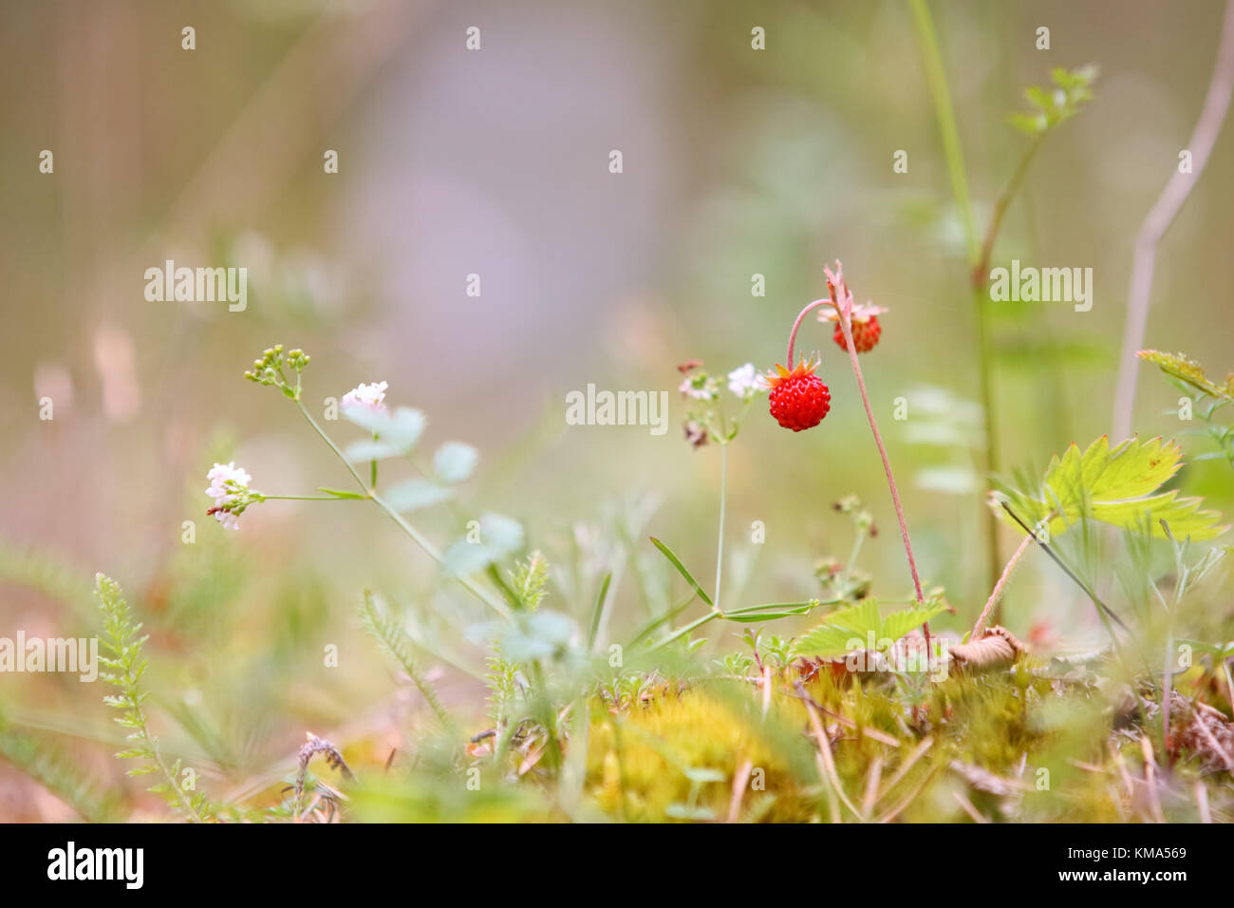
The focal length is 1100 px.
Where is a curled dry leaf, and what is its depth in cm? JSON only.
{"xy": [987, 650], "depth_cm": 19.2}
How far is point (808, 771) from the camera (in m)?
0.17
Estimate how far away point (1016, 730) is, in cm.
18.4
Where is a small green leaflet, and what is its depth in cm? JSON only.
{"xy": [862, 629], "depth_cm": 18.4}
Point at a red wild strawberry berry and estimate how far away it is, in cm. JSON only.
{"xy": [798, 397], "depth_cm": 19.7}
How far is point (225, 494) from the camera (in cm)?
18.5
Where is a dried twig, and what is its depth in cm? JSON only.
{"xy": [304, 768], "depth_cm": 18.8}
